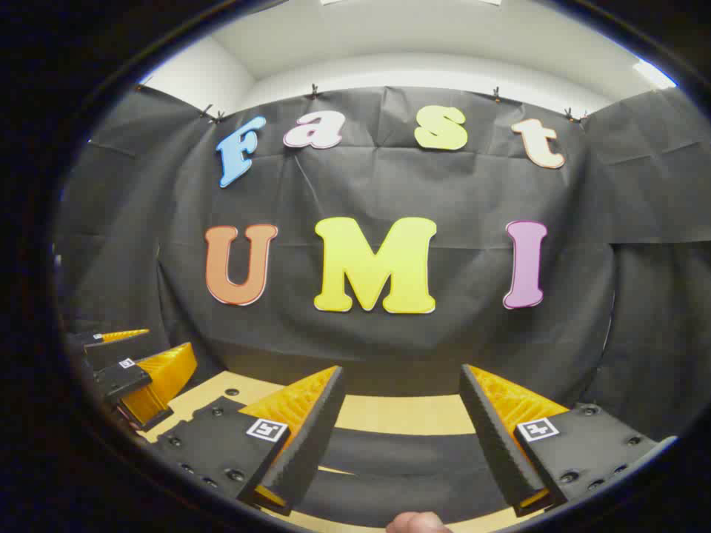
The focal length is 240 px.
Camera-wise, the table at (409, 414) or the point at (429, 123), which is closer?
The table at (409, 414)
